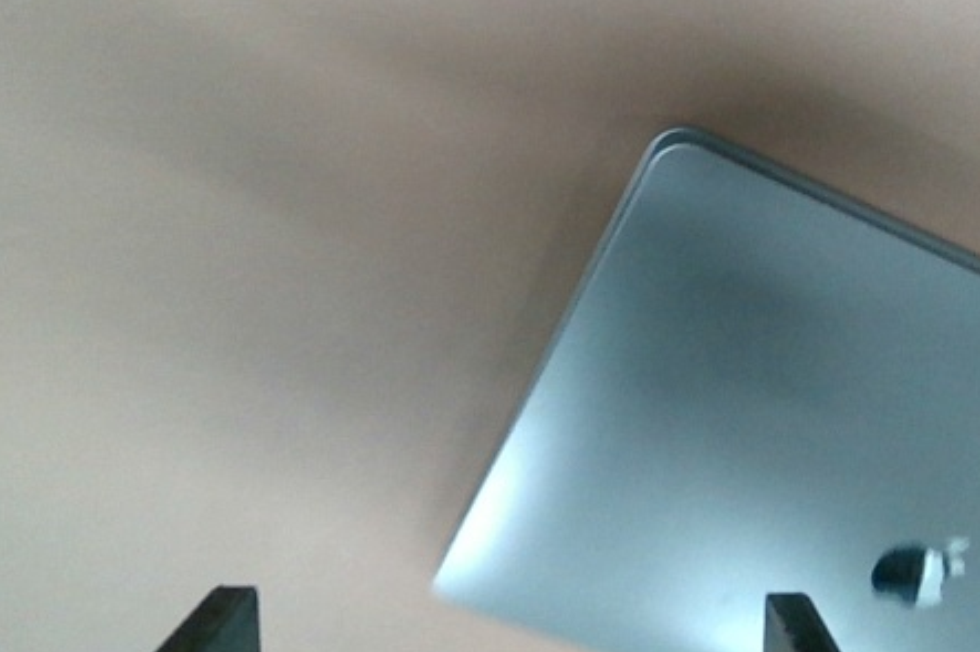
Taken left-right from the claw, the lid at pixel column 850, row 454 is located 11 centimetres right.
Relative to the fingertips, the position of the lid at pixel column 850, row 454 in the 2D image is higher.
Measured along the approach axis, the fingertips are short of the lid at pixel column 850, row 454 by 13 centimetres.
